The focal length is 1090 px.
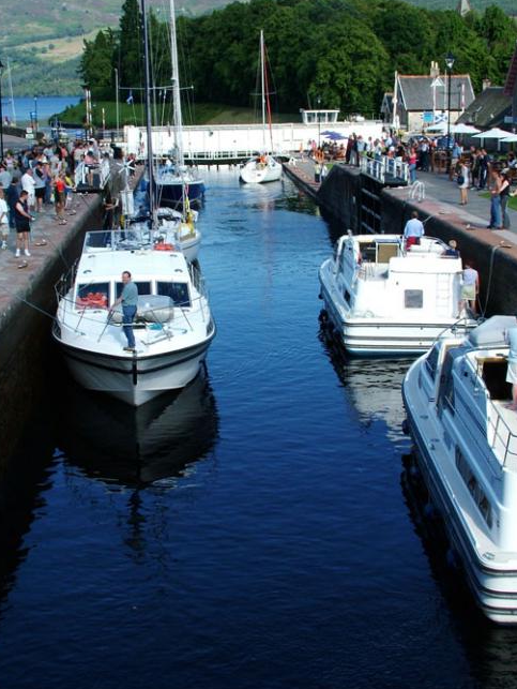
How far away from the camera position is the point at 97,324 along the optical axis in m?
25.5

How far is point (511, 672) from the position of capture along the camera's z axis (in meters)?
14.4

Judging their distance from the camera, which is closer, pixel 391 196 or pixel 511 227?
pixel 511 227

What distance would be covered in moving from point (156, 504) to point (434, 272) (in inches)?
474

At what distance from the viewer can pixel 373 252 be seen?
3308 cm

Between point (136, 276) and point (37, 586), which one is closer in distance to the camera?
point (37, 586)

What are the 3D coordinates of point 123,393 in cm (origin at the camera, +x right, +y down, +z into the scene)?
(-309, 112, 2505)

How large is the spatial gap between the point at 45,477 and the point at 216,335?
11.7m

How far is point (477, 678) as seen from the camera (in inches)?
563

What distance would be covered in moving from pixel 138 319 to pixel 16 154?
47.8m

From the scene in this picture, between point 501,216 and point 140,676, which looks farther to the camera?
point 501,216

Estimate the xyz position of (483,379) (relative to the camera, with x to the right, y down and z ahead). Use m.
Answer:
(3.79, 0.59, 18.26)

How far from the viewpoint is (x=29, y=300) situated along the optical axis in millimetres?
26562

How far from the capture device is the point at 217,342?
32362 millimetres

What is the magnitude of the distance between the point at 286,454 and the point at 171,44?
46.2 m

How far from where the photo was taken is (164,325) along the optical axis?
25.4 metres

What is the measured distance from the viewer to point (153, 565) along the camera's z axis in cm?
1777

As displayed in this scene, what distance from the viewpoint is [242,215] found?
2565 inches

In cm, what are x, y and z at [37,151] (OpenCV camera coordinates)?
(-1182, -1033, 5800)

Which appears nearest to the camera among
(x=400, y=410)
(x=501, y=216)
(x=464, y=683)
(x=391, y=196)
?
(x=464, y=683)

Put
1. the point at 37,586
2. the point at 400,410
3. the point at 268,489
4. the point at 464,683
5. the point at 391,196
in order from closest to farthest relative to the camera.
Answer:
the point at 464,683 < the point at 37,586 < the point at 268,489 < the point at 400,410 < the point at 391,196

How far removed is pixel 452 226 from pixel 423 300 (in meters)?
7.97

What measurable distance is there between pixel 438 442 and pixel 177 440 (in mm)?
6674
